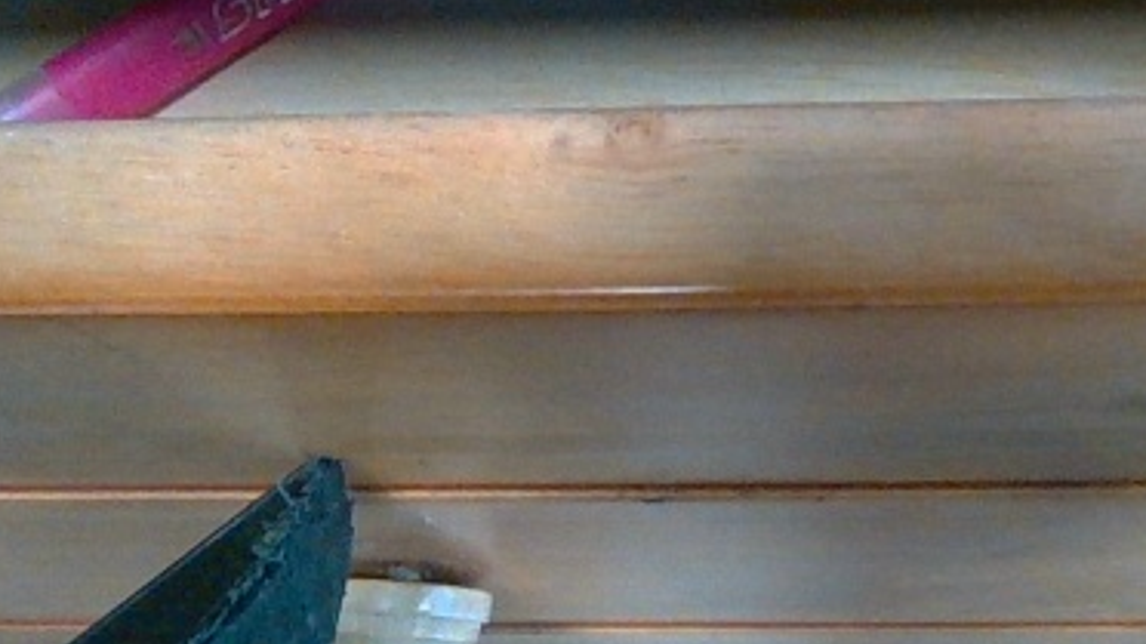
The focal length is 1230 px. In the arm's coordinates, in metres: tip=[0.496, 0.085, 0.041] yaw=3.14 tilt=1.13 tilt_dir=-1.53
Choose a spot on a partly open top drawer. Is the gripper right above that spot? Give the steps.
Partly open top drawer: pixel (670, 214)
Where the gripper would land: (826, 484)
Gap right in the picture ≈ -0.009 m
Gap up in the picture ≈ 0.004 m
Picture right, in the arm's axes = (cos(yaw), sin(yaw)) = (cos(3.14), sin(3.14)) = (-1.000, 0.002)
Picture up, in the arm's axes = (-sin(yaw), cos(yaw)) = (-0.002, -1.000)
Move = gap right × picture right + gap up × picture up = -0.009 × (-1.000, 0.002) + 0.004 × (-0.002, -1.000) = (0.009, -0.004) m
Target = tip + move = (0.496, 0.085) + (0.009, -0.004) = (0.505, 0.081) m
Length of the move = √(0.009² + (-0.004)²) = 0.010 m
Lined up (within 0.02 m)? 0.010 < 0.02, so yes
